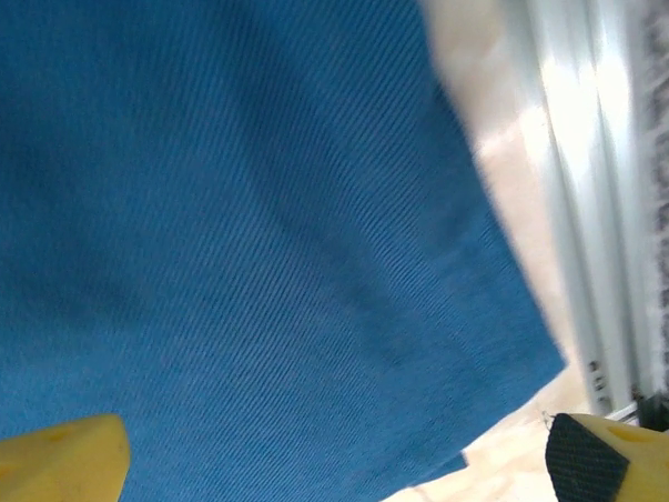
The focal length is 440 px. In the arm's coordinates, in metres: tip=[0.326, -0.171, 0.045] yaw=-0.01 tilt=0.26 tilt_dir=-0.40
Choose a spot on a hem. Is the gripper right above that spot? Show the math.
Hem: at (505, 333)
Spot straight below the gripper: (309, 332)
Error right in the picture ≈ 0.065 m
Error up in the picture ≈ -0.014 m
Picture right, in the arm's axes = (cos(yaw), sin(yaw)) = (cos(-0.01), sin(-0.01)) = (1.000, -0.010)
Picture up, in the arm's axes = (-sin(yaw), cos(yaw)) = (0.010, 1.000)
Move = error right × picture right + error up × picture up = 0.065 × (1.000, -0.010) + (-0.014) × (0.010, 1.000) = (0.065, -0.015) m
Target = tip + move = (0.326, -0.171) + (0.065, -0.015) = (0.391, -0.186) m
Distance to move = √(0.065² + (-0.015)²) = 0.067 m
Lined up (within 0.02 m)? 0.067 ≥ 0.02, so no
